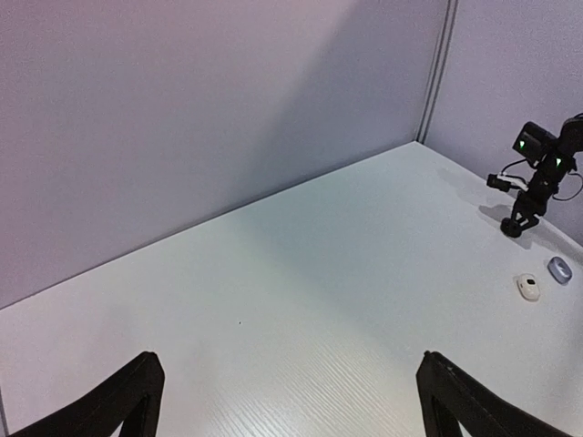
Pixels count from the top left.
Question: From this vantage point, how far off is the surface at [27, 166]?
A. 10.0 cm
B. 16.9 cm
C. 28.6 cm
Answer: C

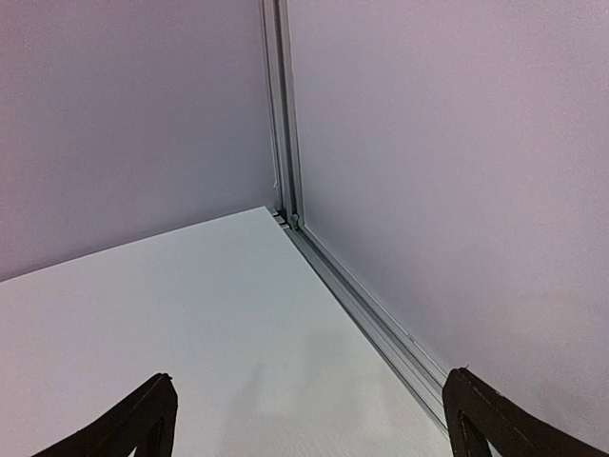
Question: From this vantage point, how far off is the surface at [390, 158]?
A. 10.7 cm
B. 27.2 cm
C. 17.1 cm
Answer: B

